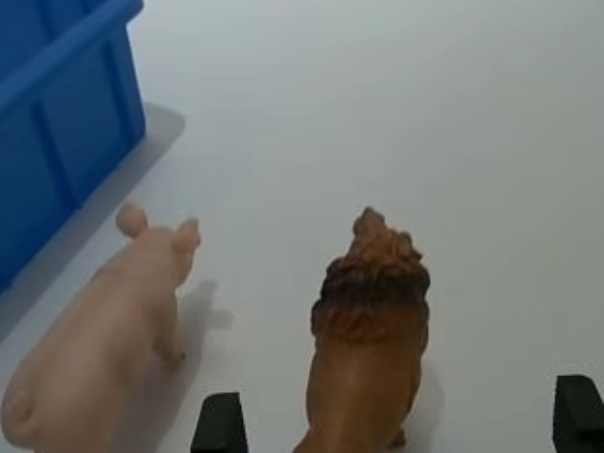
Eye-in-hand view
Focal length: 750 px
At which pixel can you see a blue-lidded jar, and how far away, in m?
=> not in frame
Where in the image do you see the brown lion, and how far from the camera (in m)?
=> (365, 350), 0.197 m
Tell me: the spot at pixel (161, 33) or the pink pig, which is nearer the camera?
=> the pink pig
